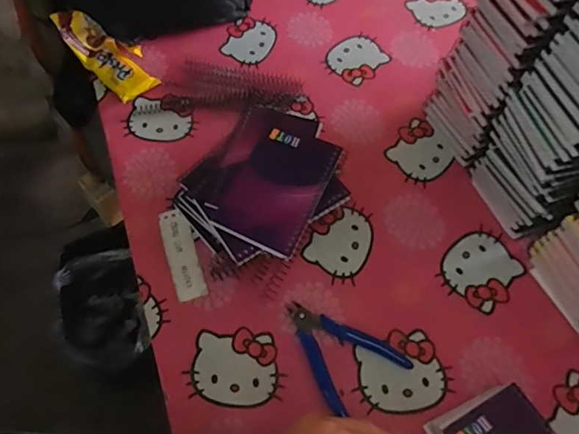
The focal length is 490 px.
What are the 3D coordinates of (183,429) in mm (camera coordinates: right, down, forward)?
(-95, 191, 427)

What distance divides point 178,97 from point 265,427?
0.402 m

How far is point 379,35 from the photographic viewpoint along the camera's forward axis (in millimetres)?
695

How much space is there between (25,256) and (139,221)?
1.020m

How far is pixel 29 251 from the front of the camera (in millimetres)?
1349

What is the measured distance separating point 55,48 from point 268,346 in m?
0.550

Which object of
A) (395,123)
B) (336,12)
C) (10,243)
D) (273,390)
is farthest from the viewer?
(10,243)

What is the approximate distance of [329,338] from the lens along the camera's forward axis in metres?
0.477

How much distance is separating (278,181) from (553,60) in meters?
0.247

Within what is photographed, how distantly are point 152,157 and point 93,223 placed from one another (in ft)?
1.844

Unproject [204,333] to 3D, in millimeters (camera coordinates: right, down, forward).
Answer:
(-84, 114, 469)

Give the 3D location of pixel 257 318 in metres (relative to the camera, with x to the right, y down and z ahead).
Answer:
(-0.033, 0.100, 0.480)

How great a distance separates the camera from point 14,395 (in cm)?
108.1

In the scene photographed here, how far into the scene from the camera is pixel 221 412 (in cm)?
44.0

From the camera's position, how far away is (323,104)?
0.629 metres

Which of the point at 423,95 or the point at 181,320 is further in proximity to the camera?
the point at 423,95

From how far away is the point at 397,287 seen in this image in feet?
1.679

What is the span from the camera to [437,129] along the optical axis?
0.614 metres

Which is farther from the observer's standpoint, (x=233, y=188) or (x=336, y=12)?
(x=336, y=12)

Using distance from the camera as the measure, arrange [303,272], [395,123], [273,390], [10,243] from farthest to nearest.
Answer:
[10,243], [395,123], [303,272], [273,390]

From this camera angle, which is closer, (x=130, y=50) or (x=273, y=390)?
(x=273, y=390)

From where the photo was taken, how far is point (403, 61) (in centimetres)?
67.3

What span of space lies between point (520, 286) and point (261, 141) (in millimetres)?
299
